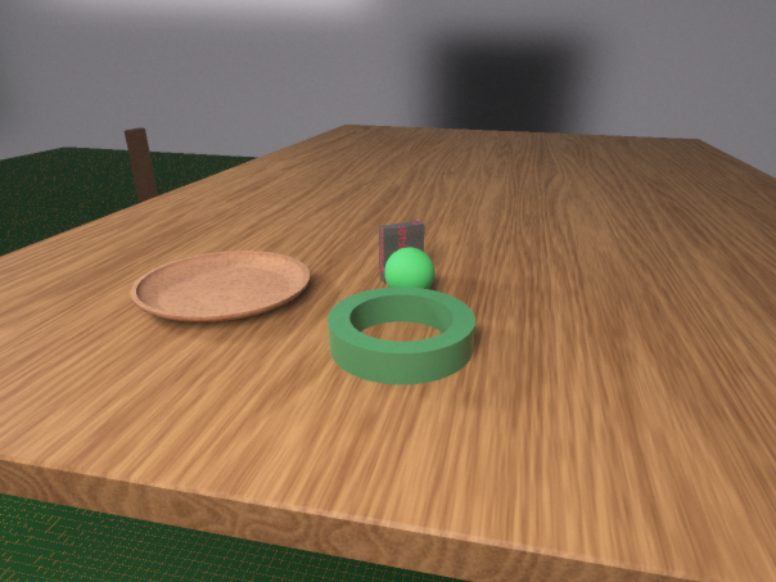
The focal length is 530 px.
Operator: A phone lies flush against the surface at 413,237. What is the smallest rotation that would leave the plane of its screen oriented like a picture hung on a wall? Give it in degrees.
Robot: 0
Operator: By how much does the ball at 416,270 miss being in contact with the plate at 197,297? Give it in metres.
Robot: 0.068
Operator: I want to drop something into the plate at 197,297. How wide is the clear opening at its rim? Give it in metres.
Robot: 0.141
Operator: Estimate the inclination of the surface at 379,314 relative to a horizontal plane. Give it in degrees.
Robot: 90
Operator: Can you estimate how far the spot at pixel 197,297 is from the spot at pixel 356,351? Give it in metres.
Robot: 0.190
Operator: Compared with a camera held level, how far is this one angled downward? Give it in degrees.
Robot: 24
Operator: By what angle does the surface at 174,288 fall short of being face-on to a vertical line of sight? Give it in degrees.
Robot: 1
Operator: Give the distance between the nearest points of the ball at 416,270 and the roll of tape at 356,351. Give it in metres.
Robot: 0.014
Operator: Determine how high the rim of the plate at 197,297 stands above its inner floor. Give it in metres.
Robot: 0.011
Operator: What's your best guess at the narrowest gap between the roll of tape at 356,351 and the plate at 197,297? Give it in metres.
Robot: 0.053
